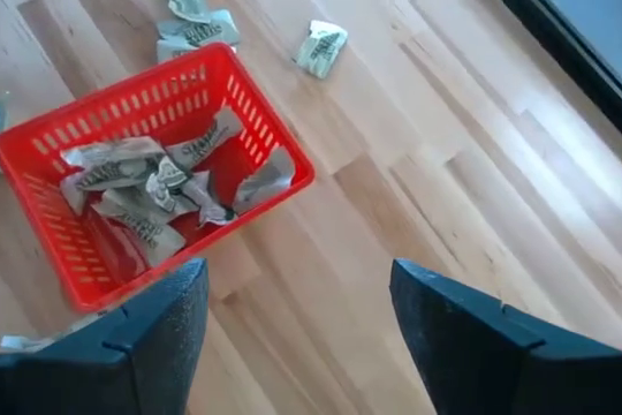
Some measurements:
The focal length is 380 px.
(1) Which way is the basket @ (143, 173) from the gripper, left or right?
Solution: Confirmed: left.
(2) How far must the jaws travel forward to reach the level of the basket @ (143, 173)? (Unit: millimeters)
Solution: I'd say 151 mm.
